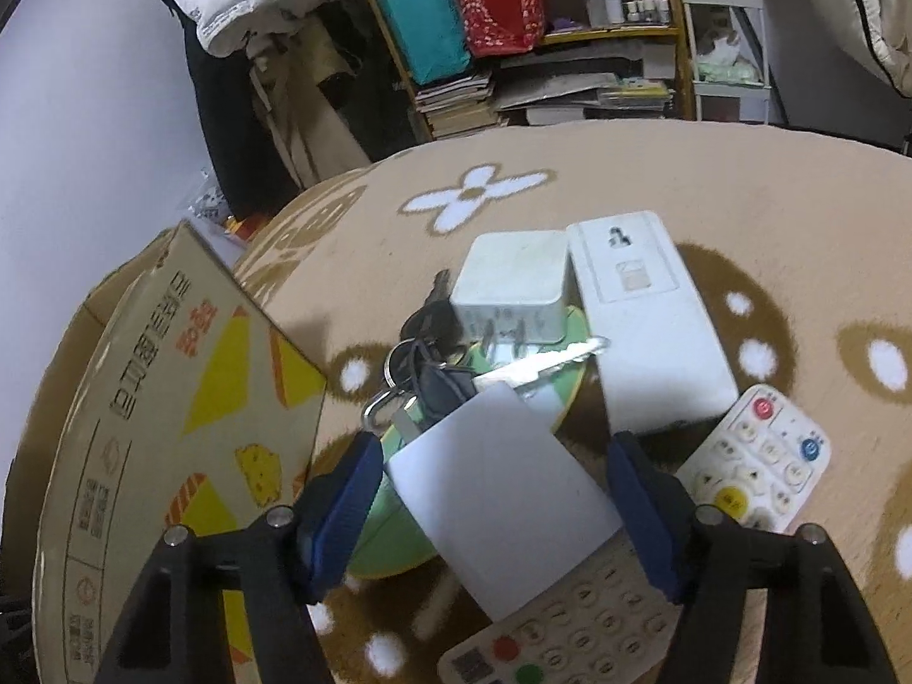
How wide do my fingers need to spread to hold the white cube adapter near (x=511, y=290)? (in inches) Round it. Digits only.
2

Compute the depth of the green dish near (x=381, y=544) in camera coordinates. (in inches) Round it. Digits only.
5

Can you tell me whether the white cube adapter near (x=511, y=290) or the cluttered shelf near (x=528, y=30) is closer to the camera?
white cube adapter

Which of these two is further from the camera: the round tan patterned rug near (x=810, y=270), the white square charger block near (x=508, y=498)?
round tan patterned rug

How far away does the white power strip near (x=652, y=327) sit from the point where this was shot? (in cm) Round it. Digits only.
14

